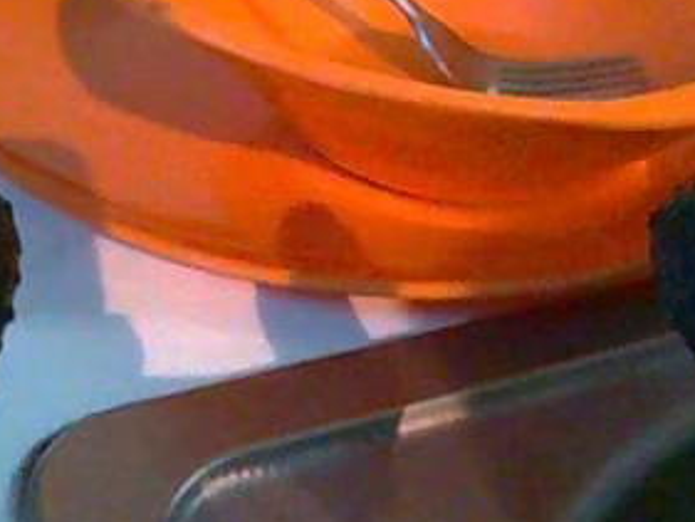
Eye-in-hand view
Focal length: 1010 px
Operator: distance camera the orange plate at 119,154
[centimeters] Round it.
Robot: About 24 centimeters from the camera.
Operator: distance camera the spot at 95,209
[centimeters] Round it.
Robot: About 22 centimeters from the camera.
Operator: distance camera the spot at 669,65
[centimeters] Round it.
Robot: About 26 centimeters from the camera.
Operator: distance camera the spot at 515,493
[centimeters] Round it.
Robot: About 18 centimeters from the camera.
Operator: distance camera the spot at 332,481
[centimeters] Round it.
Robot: About 18 centimeters from the camera.
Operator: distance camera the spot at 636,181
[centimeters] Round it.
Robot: About 24 centimeters from the camera.
